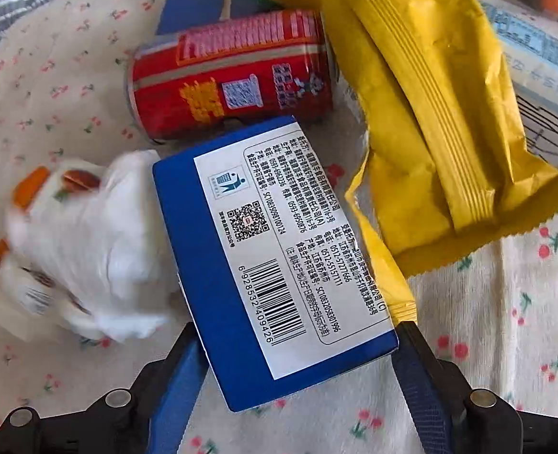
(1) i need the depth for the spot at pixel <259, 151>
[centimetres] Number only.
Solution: 11.2
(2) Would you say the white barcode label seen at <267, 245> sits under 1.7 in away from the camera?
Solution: No.
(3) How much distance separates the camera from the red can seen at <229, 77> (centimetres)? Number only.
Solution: 11.7
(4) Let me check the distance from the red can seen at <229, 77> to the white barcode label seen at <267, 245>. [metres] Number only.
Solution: 0.065
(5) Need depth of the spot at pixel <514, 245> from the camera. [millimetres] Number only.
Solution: 114
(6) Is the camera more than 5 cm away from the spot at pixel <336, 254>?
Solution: Yes.
